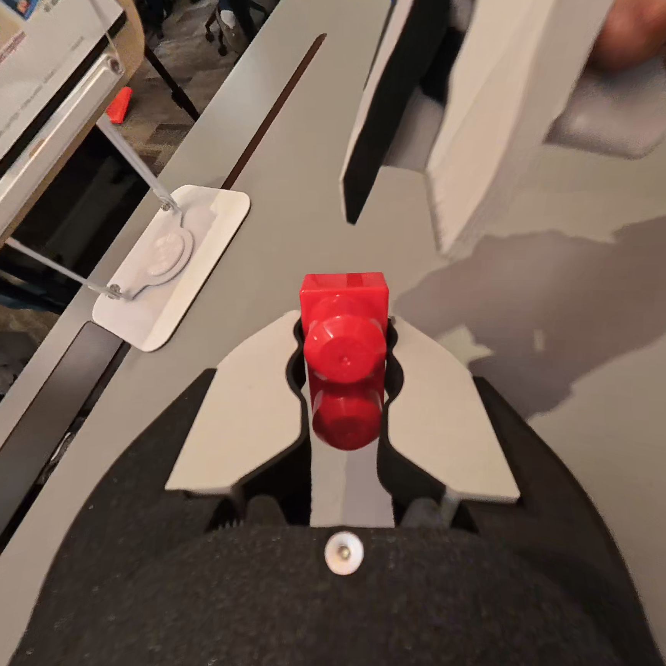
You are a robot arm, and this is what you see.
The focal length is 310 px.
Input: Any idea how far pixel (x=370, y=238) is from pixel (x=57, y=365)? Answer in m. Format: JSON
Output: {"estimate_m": 0.434}
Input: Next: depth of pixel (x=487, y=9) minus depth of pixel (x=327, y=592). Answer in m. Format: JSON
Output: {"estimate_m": 0.023}
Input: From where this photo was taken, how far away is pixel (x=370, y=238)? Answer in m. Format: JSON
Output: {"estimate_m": 0.302}
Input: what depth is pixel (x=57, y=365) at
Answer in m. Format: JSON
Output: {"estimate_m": 0.421}
